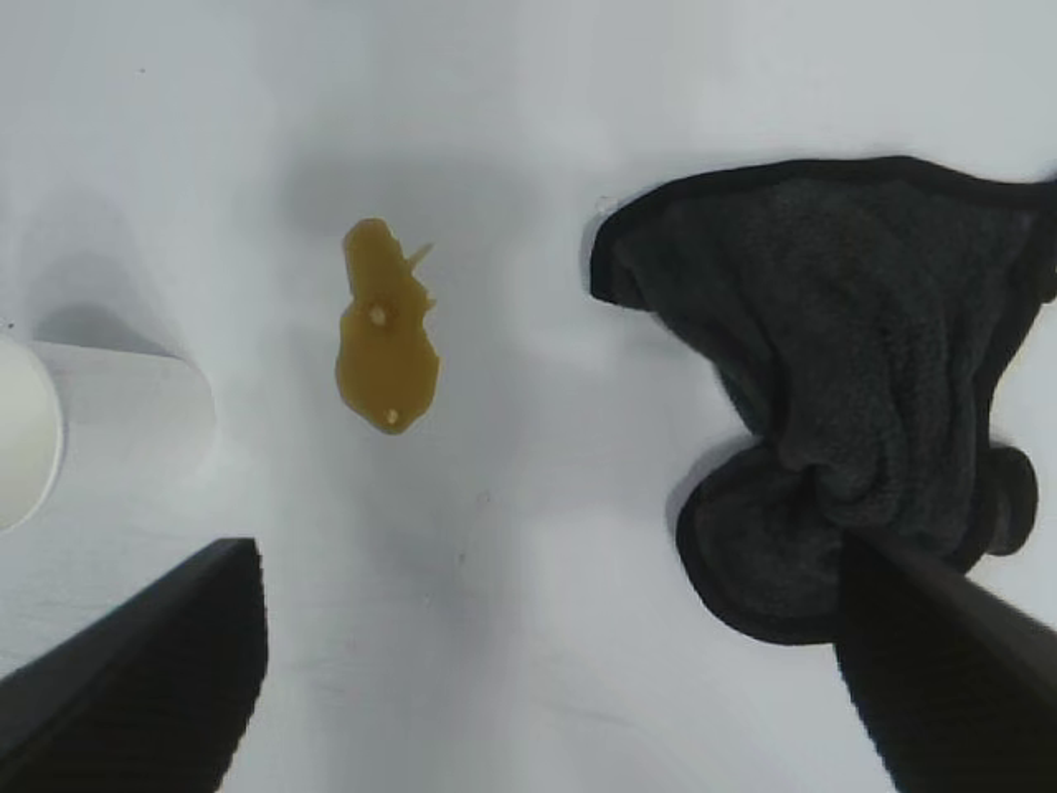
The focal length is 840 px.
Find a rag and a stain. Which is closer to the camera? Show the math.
Rag: at (859, 365), depth: about 25.0 cm
Stain: at (383, 339), depth: about 31.2 cm
Compare the depths: 25.0 < 31.2
Closer: rag
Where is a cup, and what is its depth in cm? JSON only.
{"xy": [99, 422], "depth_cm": 28.3}
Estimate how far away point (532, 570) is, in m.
0.291
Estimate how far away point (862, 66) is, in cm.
26.5
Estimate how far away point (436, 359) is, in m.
0.307
